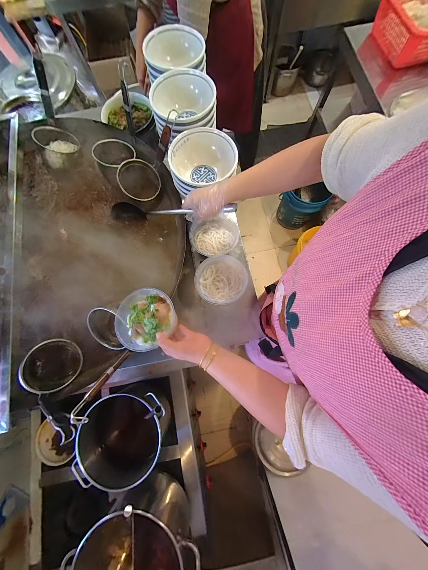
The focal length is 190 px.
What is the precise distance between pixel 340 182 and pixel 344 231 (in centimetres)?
14.1

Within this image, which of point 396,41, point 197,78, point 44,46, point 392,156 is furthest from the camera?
point 44,46

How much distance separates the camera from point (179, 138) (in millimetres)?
537

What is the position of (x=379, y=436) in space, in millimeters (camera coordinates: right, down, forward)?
(149, 137, 174)

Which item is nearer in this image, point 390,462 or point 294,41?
point 390,462

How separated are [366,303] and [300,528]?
94.5 centimetres

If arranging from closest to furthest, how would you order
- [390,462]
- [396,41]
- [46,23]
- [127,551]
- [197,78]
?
1. [390,462]
2. [197,78]
3. [127,551]
4. [396,41]
5. [46,23]

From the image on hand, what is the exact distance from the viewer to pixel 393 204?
0.639 ft

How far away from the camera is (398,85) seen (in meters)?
0.837

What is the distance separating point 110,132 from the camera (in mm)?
613

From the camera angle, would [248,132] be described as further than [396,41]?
Yes

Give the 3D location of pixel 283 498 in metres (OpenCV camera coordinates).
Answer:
(0.279, 0.858, 0.773)

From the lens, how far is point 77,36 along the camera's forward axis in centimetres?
100.5

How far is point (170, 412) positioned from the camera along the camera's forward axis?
904 millimetres

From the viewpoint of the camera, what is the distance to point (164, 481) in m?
0.785

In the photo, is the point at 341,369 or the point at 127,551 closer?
the point at 341,369

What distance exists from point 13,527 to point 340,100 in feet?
7.994

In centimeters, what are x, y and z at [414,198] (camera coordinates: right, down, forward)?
(18.8, -8.1, 18.0)

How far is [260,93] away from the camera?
0.942 metres

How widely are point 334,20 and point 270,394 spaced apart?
1885 mm

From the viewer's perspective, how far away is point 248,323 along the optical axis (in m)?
0.595

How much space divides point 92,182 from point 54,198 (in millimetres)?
132

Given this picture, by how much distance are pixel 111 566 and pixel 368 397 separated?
3.657ft
